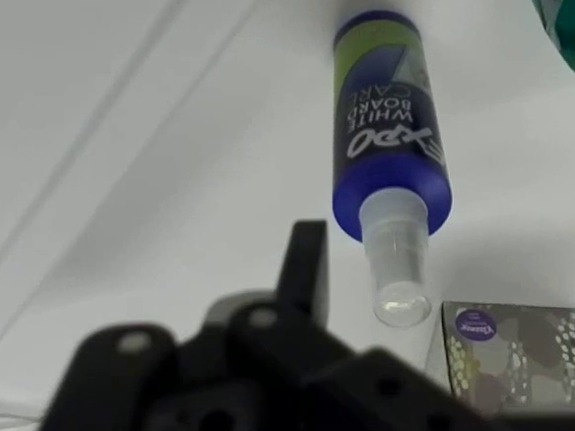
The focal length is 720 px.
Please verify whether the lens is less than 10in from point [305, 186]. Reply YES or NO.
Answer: NO
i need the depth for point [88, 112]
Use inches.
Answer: 11.6
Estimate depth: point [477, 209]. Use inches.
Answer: 18.6
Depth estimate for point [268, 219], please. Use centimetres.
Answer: 48.3
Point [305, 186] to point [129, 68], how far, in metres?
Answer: 0.202
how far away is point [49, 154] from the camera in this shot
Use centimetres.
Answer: 31.0
